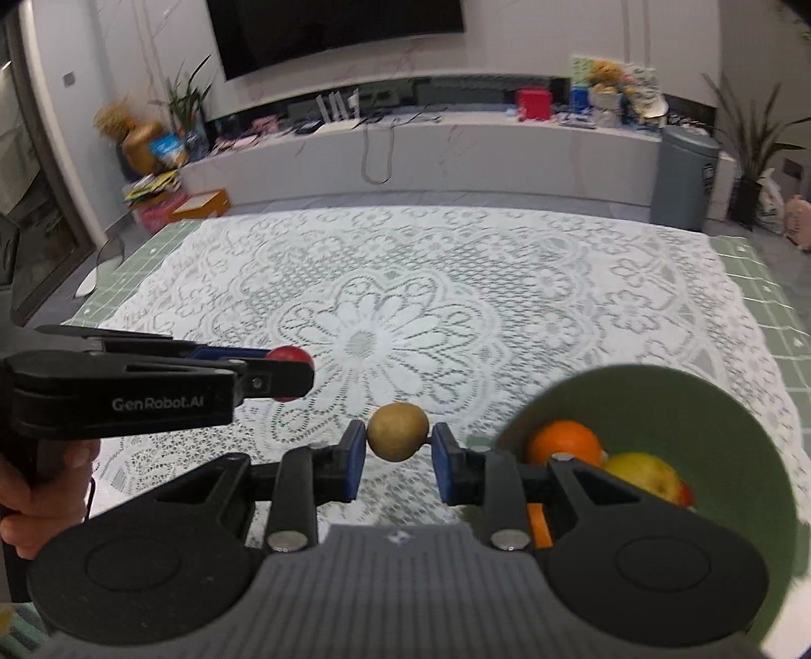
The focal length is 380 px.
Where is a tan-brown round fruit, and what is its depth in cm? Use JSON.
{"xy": [398, 431], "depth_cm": 13.7}
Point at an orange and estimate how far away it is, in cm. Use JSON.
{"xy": [562, 441], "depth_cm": 18.1}
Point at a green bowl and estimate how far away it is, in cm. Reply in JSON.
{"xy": [710, 405], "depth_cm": 17.2}
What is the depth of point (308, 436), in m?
0.290
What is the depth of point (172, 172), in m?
1.746
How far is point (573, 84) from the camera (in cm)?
123.7
